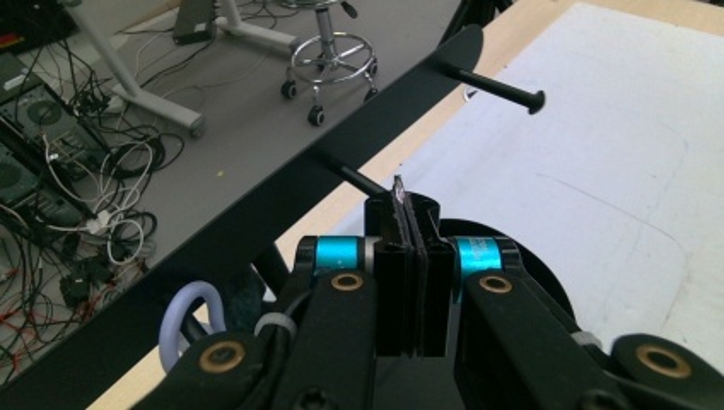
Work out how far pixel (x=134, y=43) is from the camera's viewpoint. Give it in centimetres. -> 190.2 cm
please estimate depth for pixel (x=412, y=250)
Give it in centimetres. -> 8.4 cm
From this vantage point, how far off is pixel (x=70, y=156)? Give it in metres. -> 1.255 m
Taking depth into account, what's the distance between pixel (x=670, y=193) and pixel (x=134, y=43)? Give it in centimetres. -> 229.9 cm
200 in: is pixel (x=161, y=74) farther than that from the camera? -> nope
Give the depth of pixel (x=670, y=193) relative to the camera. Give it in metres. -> 0.322 m
